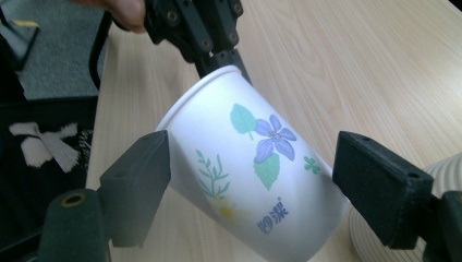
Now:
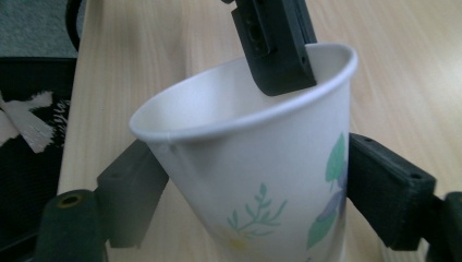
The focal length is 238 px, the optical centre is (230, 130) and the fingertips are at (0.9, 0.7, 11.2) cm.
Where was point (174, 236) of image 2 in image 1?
[174, 228]
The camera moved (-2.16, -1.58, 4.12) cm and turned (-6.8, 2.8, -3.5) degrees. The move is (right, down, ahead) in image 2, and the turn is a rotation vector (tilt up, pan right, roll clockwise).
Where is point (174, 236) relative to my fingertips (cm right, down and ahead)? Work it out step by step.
Same point in image 1: (174, 228)
Lens distortion: small
Without the rotation = (174, 228) rotated by (6.8, -2.8, 3.5) degrees = (159, 194)
Parallax in y = 194 - 236 = -42 px
Pixels from centre = 194 - 130 = 64 px
Depth = (focal length · move down - pixels from centre · move ahead) / parallax = (238 · (-1.58) - 64 · 4.12) / (-42) = (-376.04 - 263.68) / (-42) = -639.72 / (-42) = 15.2 cm
Right of the camera = (x - centre x) · depth / focal length = (174 - 230) · 15.2 / 238 = -3.6 cm
Down from the camera = (y - centre y) · depth / focal length = (236 - 130) · 15.2 / 238 = 6.8 cm
Offset = (right, down, depth) - fingertips = (-3.6, 6.8, 15.2) - (0.9, 0.7, 11.2) = (-4.5, 6.1, 4.0) cm
Is that point where the fingertips would close? no
